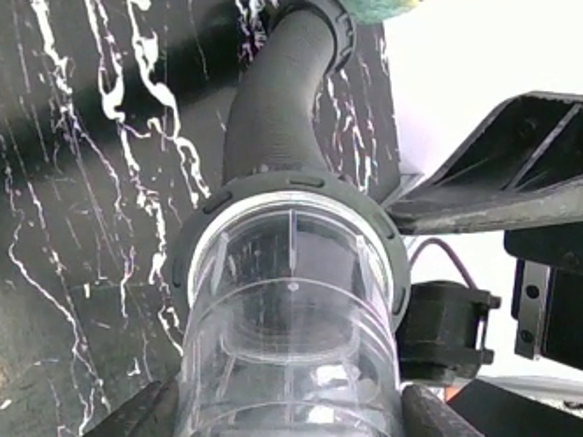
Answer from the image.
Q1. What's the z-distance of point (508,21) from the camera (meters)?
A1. 0.758 metres

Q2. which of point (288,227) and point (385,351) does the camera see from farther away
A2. Point (288,227)

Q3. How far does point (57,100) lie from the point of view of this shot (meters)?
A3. 0.369 metres

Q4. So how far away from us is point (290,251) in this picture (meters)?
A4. 0.158 metres

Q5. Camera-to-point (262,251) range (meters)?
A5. 0.160 metres

